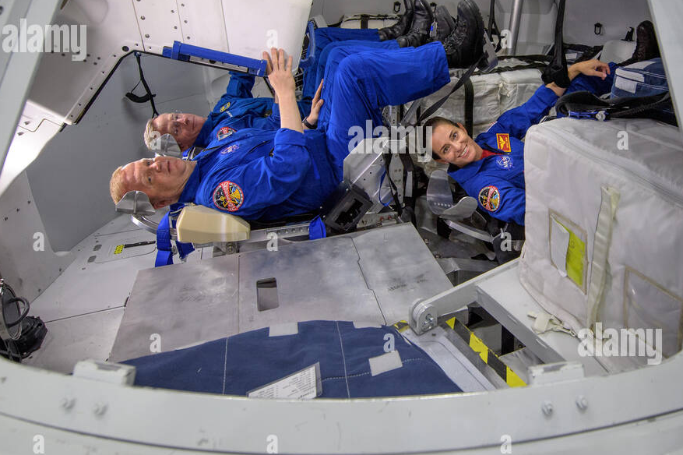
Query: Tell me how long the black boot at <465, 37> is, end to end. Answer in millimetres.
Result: 288 mm.
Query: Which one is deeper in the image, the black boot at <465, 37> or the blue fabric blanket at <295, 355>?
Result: The black boot.
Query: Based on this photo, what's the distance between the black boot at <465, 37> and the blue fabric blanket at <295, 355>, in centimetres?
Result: 153.8 cm.
